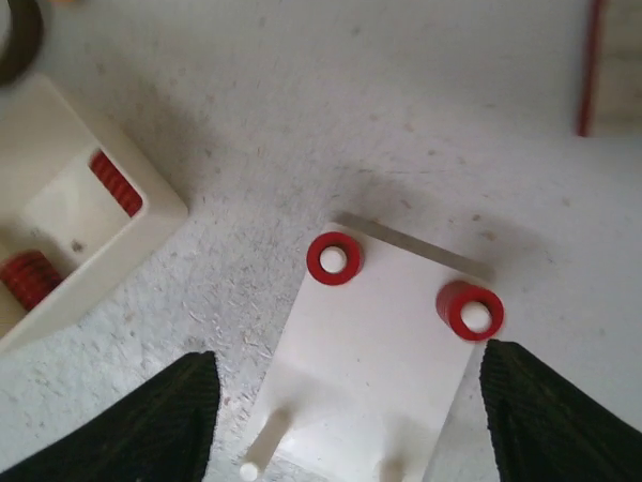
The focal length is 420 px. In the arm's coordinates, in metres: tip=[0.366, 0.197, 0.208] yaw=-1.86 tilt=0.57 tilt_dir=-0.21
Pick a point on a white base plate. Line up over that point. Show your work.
White base plate: pixel (367, 370)
Going straight down, the gripper lands at: (361, 299)
Gap right in the image ~ 0.004 m
Gap up in the image ~ -0.046 m
Image right, in the arm's axes = (cos(yaw), sin(yaw)) = (cos(-1.86), sin(-1.86)) = (-0.285, -0.958)
Image up, in the arm's axes = (-sin(yaw), cos(yaw)) = (0.958, -0.285)
Move = gap right * image right + gap up * image up = 0.004 * (-0.285, -0.958) + (-0.046) * (0.958, -0.285) = (-0.045, 0.009) m
Goal = tip + move = (0.366, 0.197) + (-0.045, 0.009) = (0.321, 0.206) m
Length of the move = sqrt((-0.045)**2 + 0.009**2) = 0.046 m
Lined up already (within 0.02 m)? 0.046 >= 0.02, so no
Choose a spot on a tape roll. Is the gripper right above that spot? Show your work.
Tape roll: pixel (25, 40)
Going straight down, the gripper lands at: (361, 299)
Gap right in the image ~ -0.251 m
Gap up in the image ~ 0.192 m
Image right, in the arm's axes = (cos(yaw), sin(yaw)) = (cos(-1.86), sin(-1.86)) = (-0.285, -0.958)
Image up, in the arm's axes = (-sin(yaw), cos(yaw)) = (0.958, -0.285)
Move = gap right * image right + gap up * image up = -0.251 * (-0.285, -0.958) + 0.192 * (0.958, -0.285) = (0.255, 0.186) m
Goal = tip + move = (0.366, 0.197) + (0.255, 0.186) = (0.621, 0.383) m
Length of the move = sqrt(0.255**2 + 0.186**2) = 0.316 m
Lined up (within 0.02 m)? 0.316 >= 0.02, so no
